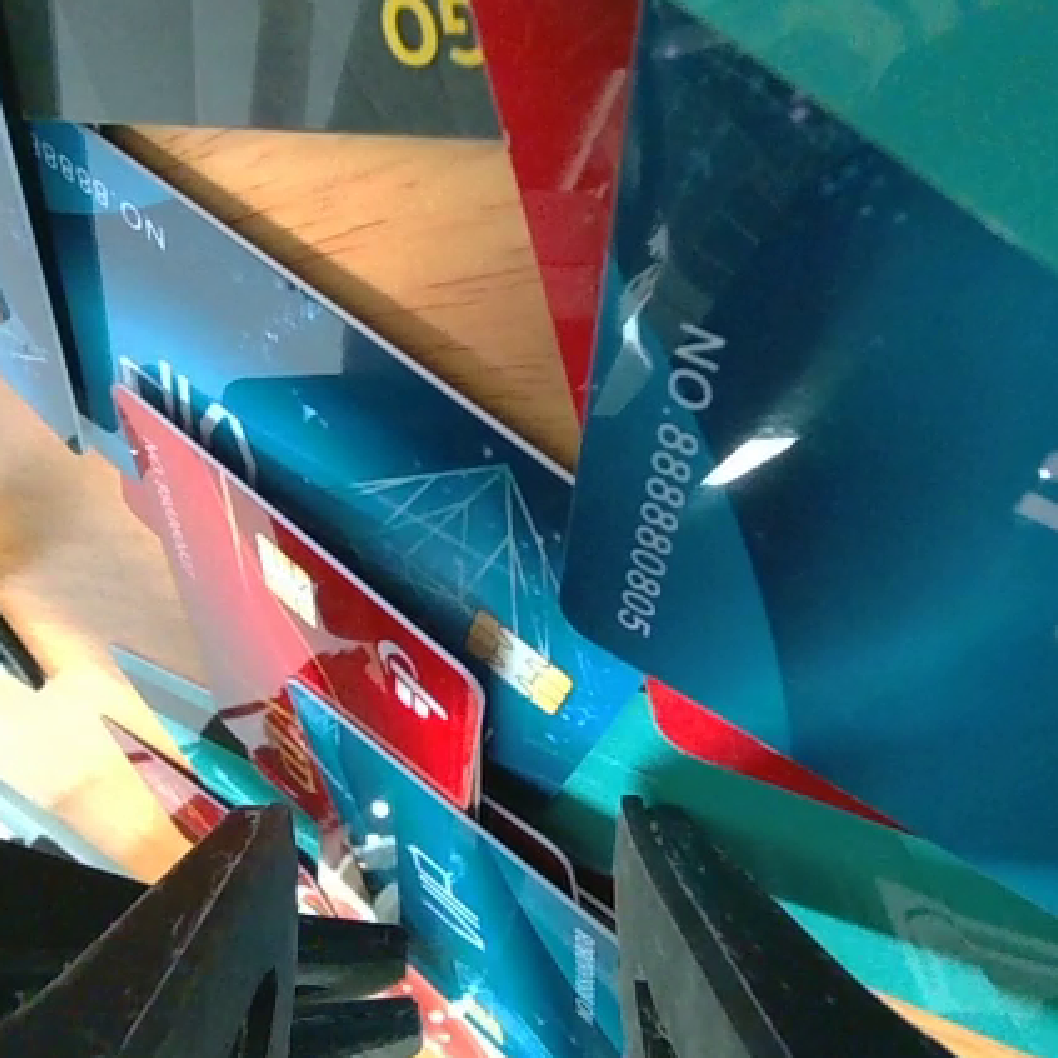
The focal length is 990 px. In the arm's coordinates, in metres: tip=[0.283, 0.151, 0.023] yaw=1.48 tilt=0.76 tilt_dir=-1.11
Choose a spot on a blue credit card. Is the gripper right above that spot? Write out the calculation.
Blue credit card: pixel (911, 513)
Where the gripper would land: (535, 763)
Error right in the picture: about 0.022 m
Error up in the picture: about 0.054 m
Picture right, in the arm's axes = (cos(yaw), sin(yaw)) = (cos(1.48), sin(1.48)) = (0.091, 0.996)
Picture up, in the arm's axes = (-sin(yaw), cos(yaw)) = (-0.996, 0.091)
Move = error right * picture right + error up * picture up = 0.022 * (0.091, 0.996) + 0.054 * (-0.996, 0.091) = (-0.052, 0.027) m
New position = tip + move = (0.283, 0.151) + (-0.052, 0.027) = (0.231, 0.178) m
Length of the move = sqrt((-0.052)^2 + 0.027^2) = 0.059 m
Lined up (within 0.02 m)? 0.059 >= 0.02, so no
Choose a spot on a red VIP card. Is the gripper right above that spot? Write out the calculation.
Red VIP card: pixel (276, 609)
Where the gripper would land: (535, 763)
Error right in the picture: about -0.035 m
Error up in the picture: about 0.000 m
Picture right, in the arm's axes = (cos(yaw), sin(yaw)) = (cos(1.48), sin(1.48)) = (0.091, 0.996)
Picture up, in the arm's axes = (-sin(yaw), cos(yaw)) = (-0.996, 0.091)
Move = error right * picture right + error up * picture up = -0.035 * (0.091, 0.996) + 0.000 * (-0.996, 0.091) = (-0.003, -0.035) m
New position = tip + move = (0.283, 0.151) + (-0.003, -0.035) = (0.280, 0.116) m
Length of the move = sqrt((-0.003)^2 + (-0.035)^2) = 0.035 m
Lined up (within 0.02 m)? 0.035 >= 0.02, so no
